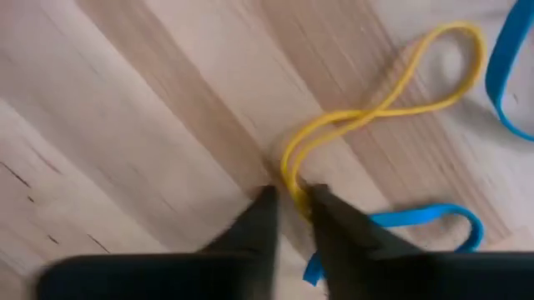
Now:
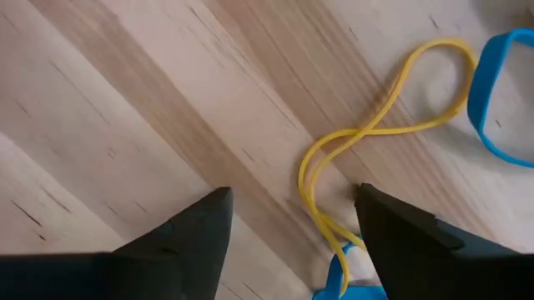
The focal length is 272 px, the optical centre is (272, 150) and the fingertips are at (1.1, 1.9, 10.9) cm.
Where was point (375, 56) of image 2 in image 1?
[392, 18]
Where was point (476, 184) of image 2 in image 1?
[485, 161]
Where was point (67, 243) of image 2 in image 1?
[58, 207]
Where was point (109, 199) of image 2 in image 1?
[105, 165]
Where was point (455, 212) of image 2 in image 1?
[461, 188]
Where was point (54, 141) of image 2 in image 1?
[50, 103]
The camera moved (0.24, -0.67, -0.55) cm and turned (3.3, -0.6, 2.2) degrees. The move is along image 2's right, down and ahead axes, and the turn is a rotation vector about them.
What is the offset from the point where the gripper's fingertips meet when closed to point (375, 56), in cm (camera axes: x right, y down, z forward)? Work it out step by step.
Same point in image 1: (392, 18)
Lens distortion: small
Corrected for the turn = (392, 18) rotated by (-3.3, 0.6, -2.2) degrees = (387, 32)
Parallax in y = 32 − 56 = -24 px
Pixels from centre = 32 − 150 = -118 px
Depth = (focal length × move down − pixels from centre × move ahead) / parallax = (272 × (-0.67) − (-118) × (-0.55)) / (-24) = (-182.24 − 64.9) / (-24) = -247.14 / (-24) = 10.3 cm
Right of the camera = (x − centre x) × depth / focal length = (375 − 272) × 10.3 / 272 = 3.9 cm
Down from the camera = (y − centre y) × depth / focal length = (56 − 150) × 10.3 / 272 = -3.6 cm
Offset = (right, down, depth) − fingertips = (3.9, -3.6, 10.3) − (1.1, 1.9, 10.9) = (2.8, -5.5, -0.6) cm
Would closing now pinch that exact spot? no
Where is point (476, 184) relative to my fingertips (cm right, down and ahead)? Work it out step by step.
Same point in image 1: (485, 161)
Lens distortion: small
Corrected for the turn = (485, 161) rotated by (-3.3, 0.6, -2.2) degrees = (491, 169)
Parallax in x = 491 − 476 = 15 px
Pixels from centre = 491 − 272 = 219 px
Depth = (focal length × move right − pixels from centre × move ahead) / parallax = (272 × 0.24 − 219 × (-0.55)) / 15 = (65.28 − (-120.45)) / 15 = 185.73 / 15 = 12.4 cm
Right of the camera = (x − centre x) × depth / focal length = (476 − 272) × 12.4 / 272 = 9.3 cm
Down from the camera = (y − centre y) × depth / focal length = (184 − 150) × 12.4 / 272 = 1.6 cm
Offset = (right, down, depth) − fingertips = (9.3, 1.6, 12.4) − (1.1, 1.9, 10.9) = (8.2, -0.3, 1.5) cm
Would closing now pinch that exact spot? no
